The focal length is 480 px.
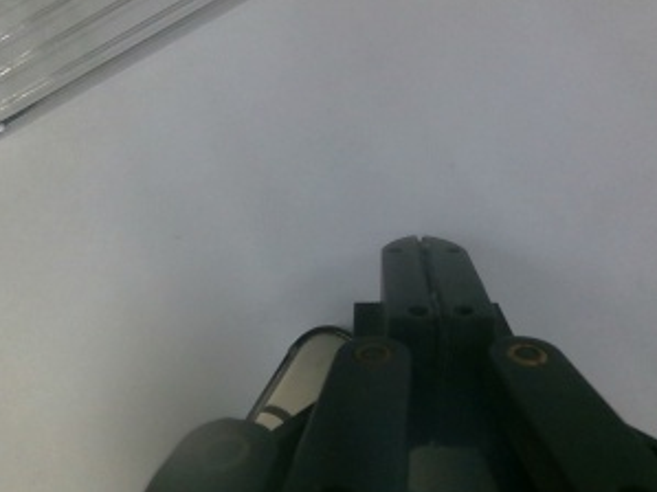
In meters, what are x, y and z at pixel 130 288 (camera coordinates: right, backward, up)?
(-0.051, -0.129, -0.011)

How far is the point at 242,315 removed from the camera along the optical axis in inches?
4.71

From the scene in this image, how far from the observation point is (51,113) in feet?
0.47

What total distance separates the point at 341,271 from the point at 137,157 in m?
0.07

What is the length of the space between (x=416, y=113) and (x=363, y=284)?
0.143 feet

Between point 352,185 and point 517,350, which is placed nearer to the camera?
point 517,350

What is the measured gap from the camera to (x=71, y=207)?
13.8 centimetres

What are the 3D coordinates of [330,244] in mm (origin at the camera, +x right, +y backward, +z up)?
(1, -116, 0)

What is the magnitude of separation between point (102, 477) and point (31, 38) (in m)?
0.12

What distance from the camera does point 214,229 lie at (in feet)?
0.41

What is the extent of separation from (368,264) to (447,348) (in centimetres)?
4.3

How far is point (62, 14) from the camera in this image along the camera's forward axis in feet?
0.48

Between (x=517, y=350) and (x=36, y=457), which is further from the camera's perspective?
(x=36, y=457)

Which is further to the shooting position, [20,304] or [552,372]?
[20,304]

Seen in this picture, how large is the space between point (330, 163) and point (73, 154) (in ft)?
0.24

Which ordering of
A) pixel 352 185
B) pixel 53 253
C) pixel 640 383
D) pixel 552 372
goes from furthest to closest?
pixel 53 253, pixel 352 185, pixel 640 383, pixel 552 372

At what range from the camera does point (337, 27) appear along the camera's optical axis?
12.3 centimetres

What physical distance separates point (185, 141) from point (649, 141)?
0.11 metres

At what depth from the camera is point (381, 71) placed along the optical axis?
0.12 m

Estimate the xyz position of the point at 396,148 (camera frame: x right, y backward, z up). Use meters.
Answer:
(0.017, -0.115, 0.024)

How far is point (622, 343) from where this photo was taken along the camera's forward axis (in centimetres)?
9.5

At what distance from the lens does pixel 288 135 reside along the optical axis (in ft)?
0.40

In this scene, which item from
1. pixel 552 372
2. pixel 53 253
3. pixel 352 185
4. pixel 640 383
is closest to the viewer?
pixel 552 372
